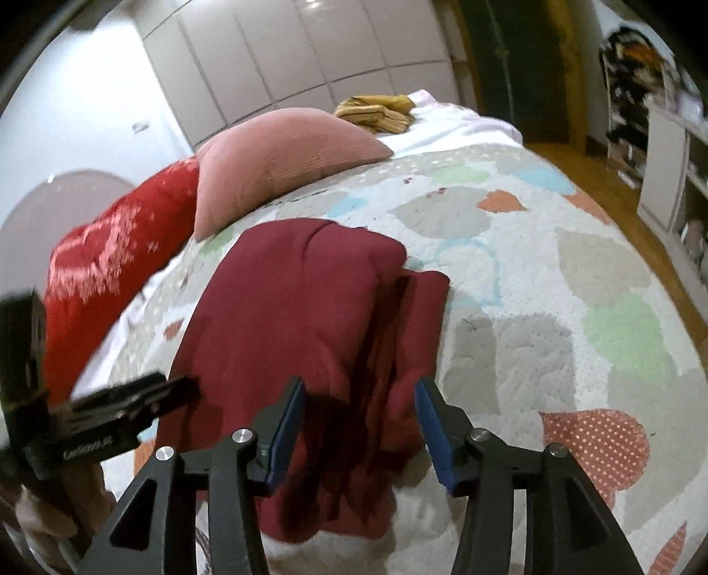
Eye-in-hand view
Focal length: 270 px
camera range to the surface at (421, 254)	25.9 cm.
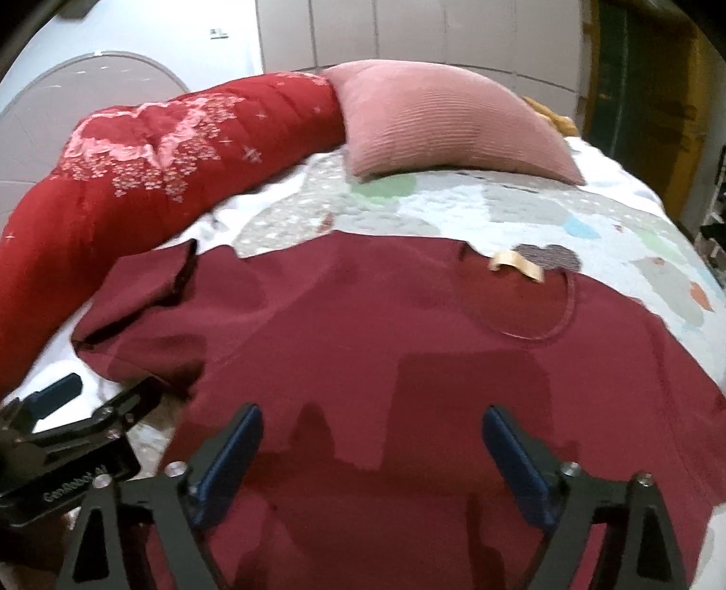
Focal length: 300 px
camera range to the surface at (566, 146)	38.2 cm.
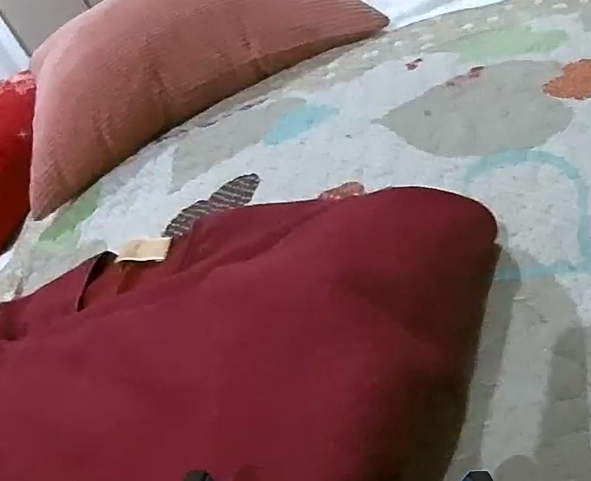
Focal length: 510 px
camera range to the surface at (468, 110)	29.2 cm.
